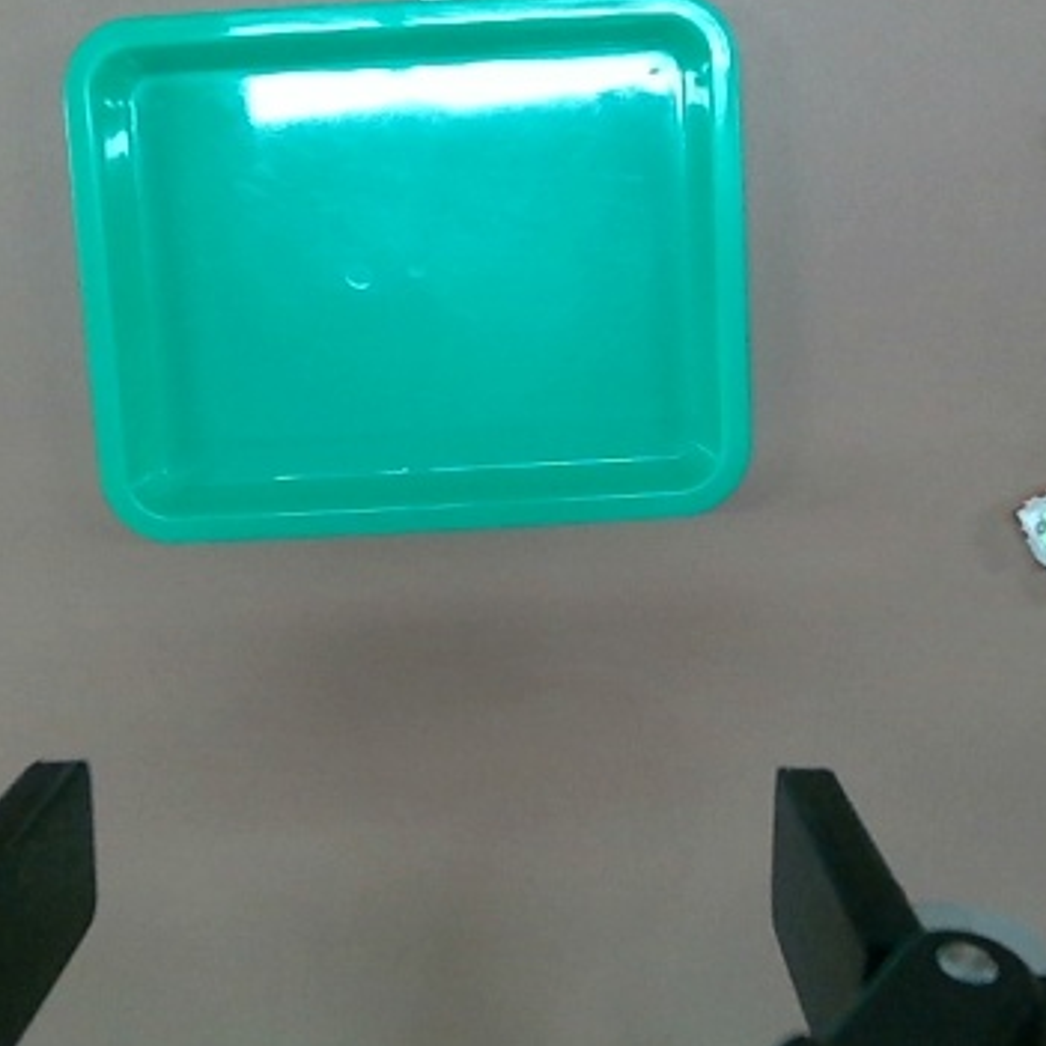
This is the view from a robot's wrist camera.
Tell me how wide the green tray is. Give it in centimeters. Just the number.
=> 33.3
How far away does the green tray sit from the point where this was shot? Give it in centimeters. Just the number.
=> 60.6
